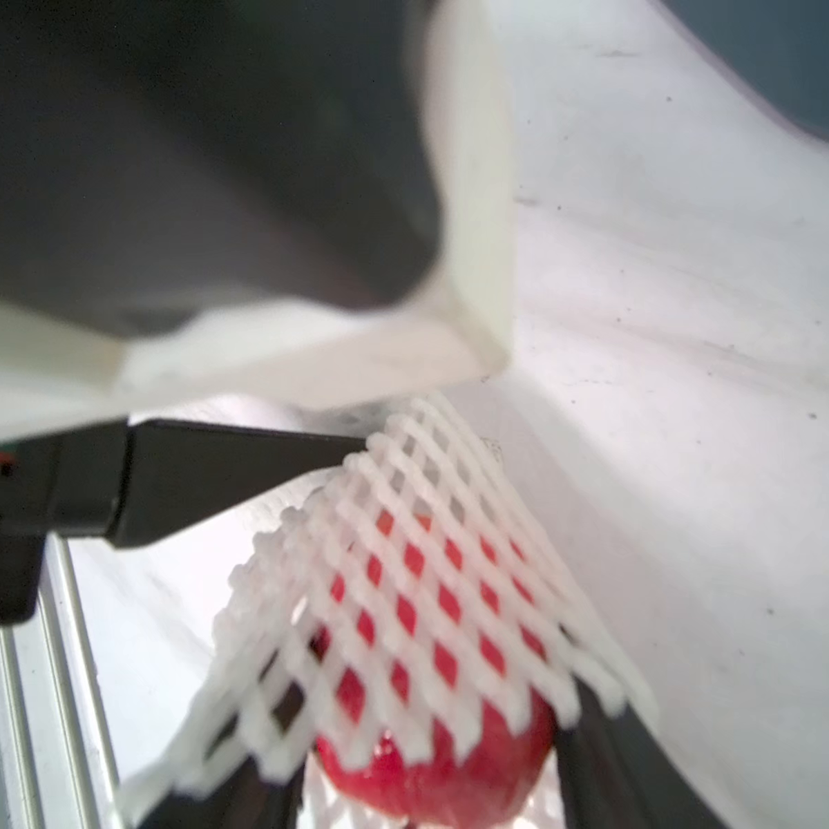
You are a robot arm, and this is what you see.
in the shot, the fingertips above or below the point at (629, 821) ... above
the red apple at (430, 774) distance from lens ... 76 mm
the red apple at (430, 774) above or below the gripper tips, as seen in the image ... below
